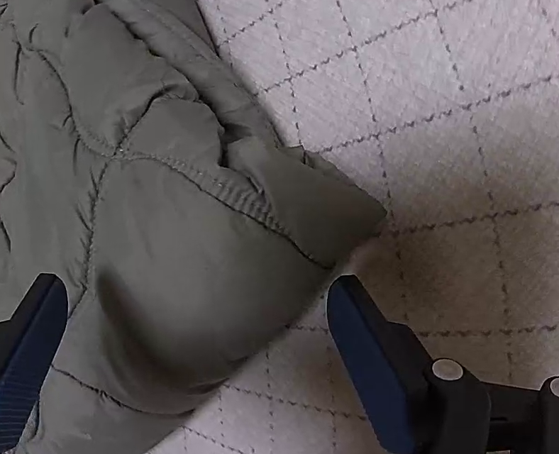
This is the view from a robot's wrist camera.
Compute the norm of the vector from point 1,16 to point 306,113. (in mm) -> It's about 210 millimeters.
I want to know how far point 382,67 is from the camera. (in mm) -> About 143 millimeters from the camera.
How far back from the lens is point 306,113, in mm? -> Maybe 168 millimeters.
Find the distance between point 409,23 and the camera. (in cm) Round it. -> That's 13 centimeters.
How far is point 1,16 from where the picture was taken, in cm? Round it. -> 21 centimeters.
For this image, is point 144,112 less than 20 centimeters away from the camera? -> Yes.
